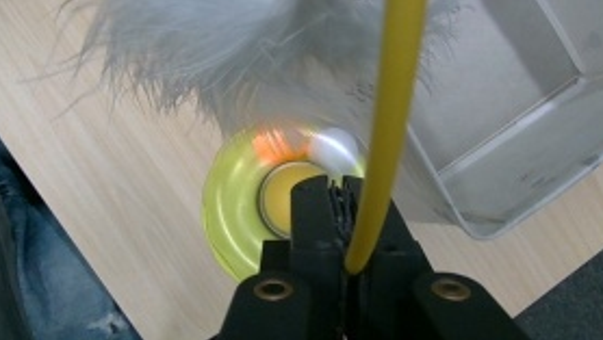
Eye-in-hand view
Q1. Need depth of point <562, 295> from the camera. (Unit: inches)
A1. 45.6

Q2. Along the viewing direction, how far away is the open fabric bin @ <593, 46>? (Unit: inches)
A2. 18.8

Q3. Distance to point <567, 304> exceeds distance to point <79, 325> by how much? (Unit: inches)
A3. 27.1

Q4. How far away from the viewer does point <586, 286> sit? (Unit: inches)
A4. 45.9

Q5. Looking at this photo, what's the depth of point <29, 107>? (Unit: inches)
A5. 17.8

